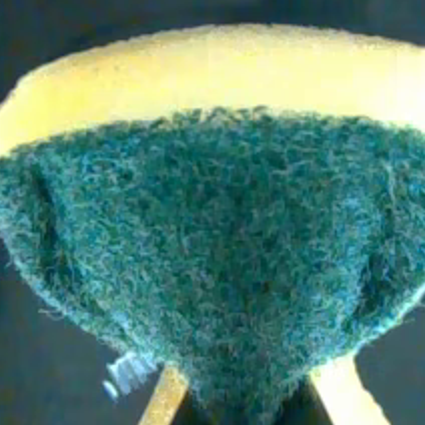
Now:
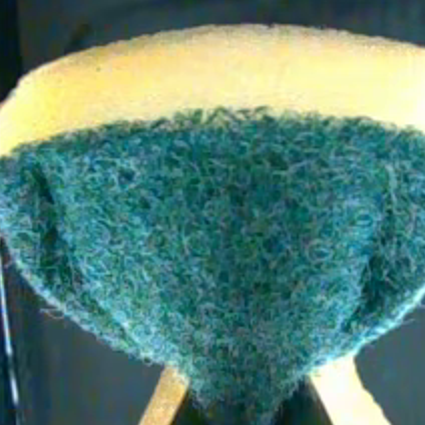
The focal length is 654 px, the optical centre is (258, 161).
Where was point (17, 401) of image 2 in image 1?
out of view
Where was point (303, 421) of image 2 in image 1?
on the gripper
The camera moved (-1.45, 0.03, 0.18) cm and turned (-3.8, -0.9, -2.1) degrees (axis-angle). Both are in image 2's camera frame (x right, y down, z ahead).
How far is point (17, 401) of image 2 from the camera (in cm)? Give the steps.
In image 1: out of view, so can't triangulate
Estimated depth ≈ 18.8 cm
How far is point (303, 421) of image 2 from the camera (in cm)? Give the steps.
In image 1: it moves with the camera, so can't triangulate
Estimated depth ≈ 7.3 cm
